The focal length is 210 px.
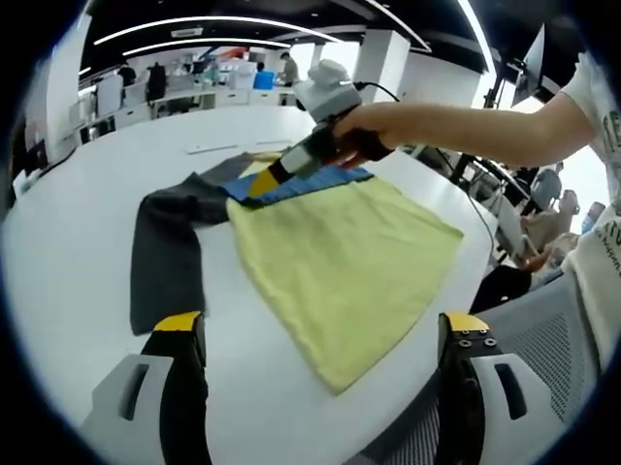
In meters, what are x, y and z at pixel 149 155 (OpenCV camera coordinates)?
(-0.425, -0.184, 0.360)

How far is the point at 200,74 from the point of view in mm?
3574

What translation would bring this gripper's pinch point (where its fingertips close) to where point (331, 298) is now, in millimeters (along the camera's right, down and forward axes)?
(15, 21, 77)

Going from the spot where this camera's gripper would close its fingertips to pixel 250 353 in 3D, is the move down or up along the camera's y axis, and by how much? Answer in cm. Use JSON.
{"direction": "down", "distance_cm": 5.4}

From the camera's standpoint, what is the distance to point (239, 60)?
3769 mm

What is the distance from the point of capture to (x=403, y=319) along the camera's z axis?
0.640 ft

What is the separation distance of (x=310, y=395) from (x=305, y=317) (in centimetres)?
7.5

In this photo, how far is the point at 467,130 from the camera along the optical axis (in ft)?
0.535

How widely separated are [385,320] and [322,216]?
0.170 m

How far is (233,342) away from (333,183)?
316 mm

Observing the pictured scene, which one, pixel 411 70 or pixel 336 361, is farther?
pixel 411 70

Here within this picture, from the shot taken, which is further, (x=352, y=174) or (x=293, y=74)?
(x=293, y=74)

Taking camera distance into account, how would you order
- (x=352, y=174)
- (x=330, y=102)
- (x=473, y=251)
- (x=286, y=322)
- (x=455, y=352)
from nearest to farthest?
(x=455, y=352) → (x=286, y=322) → (x=330, y=102) → (x=473, y=251) → (x=352, y=174)

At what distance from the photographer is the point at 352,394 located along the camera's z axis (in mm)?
129

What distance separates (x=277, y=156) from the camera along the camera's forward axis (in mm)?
431

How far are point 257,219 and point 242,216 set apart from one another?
0.070 ft

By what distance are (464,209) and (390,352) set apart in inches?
18.98

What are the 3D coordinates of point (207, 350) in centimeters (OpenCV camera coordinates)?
(-9.5, 10.3, 13.2)

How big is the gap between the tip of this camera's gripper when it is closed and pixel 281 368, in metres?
0.072

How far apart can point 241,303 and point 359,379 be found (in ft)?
0.423

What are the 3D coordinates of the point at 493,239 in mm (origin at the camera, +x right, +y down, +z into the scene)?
(445, 28, 386)

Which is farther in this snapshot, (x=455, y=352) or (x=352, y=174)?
(x=352, y=174)

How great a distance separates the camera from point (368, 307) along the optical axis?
201mm

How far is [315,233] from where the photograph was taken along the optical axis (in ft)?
0.889

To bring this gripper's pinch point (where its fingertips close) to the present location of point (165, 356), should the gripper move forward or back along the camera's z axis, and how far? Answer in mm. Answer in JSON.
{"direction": "back", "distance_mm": 68}

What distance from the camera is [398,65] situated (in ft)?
10.609

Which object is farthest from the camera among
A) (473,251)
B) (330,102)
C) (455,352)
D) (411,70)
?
(411,70)
